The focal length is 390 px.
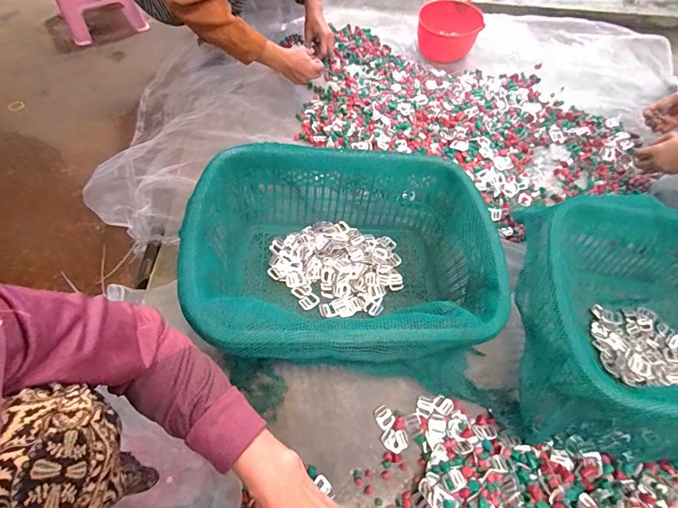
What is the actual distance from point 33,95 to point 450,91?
3.903ft

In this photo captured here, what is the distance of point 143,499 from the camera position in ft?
1.609

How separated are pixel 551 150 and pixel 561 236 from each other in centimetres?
39.4

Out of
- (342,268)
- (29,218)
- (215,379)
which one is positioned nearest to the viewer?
(215,379)

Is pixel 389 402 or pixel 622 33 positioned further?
pixel 622 33

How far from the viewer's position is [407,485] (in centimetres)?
56.5

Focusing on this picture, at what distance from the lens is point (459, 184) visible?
689 millimetres

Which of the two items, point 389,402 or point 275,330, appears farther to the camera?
point 389,402

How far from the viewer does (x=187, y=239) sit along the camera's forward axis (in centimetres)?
53.7

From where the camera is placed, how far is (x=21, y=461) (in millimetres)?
177

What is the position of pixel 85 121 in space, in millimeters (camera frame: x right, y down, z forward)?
(-720, -376, 1101)

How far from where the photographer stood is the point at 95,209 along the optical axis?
759 mm

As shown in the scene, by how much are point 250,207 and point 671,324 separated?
0.831 m

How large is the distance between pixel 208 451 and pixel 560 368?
1.490 ft

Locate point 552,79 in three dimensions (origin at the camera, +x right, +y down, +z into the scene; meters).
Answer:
(0.654, -0.536, 1.186)

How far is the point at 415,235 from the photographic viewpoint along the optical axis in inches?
31.34

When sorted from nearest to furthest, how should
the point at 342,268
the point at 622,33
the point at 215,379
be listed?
the point at 215,379 → the point at 342,268 → the point at 622,33

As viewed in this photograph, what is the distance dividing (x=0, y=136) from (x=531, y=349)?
1.353 meters

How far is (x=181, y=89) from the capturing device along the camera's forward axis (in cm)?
93.3

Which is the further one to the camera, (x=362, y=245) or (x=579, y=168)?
(x=579, y=168)

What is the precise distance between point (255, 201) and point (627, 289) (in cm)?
74.2

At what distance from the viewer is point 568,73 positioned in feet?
3.946

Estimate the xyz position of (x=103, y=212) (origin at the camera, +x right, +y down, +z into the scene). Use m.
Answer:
(-0.466, -0.081, 0.766)
